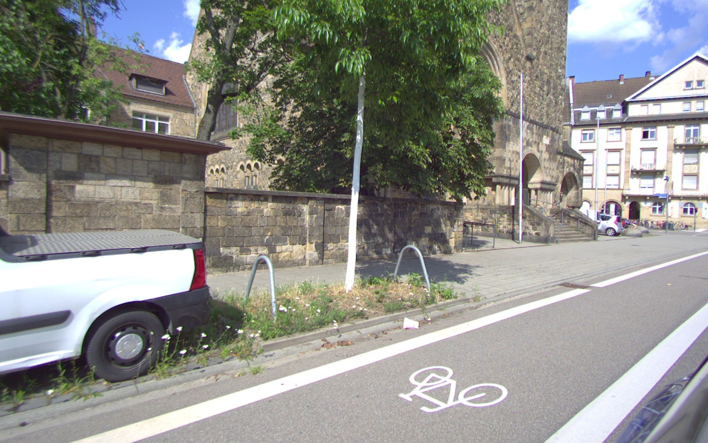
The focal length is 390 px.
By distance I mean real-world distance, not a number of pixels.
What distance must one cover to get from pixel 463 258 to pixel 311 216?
5.14 m

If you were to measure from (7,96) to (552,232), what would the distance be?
68.4 ft

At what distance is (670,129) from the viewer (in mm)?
58263

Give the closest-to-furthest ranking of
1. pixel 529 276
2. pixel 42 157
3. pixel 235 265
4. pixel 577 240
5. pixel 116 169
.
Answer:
pixel 42 157, pixel 116 169, pixel 235 265, pixel 529 276, pixel 577 240

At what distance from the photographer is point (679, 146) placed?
190ft

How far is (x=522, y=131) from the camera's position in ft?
74.2

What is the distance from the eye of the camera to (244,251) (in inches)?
332

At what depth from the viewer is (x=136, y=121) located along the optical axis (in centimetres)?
3399

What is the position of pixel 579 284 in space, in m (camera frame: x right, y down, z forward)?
(5.00, 1.35, 8.90)

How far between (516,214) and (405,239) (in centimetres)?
1154

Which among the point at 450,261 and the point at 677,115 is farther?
the point at 677,115

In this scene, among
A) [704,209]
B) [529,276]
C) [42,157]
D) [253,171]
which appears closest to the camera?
[42,157]

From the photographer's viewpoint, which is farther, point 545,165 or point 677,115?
point 677,115

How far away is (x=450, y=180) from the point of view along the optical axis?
1311 centimetres

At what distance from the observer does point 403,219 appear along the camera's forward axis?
38.5ft

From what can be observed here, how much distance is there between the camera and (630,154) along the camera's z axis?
60.1 meters

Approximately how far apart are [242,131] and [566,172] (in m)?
35.0

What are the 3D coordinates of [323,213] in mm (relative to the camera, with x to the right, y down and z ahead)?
(-772, -186, 9774)

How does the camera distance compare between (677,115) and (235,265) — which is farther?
(677,115)

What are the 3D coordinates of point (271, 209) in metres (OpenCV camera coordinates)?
(-1.88, -0.25, 8.85)

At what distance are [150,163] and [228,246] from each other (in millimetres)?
2180

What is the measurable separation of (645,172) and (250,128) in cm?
6844

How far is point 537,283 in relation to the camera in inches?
339
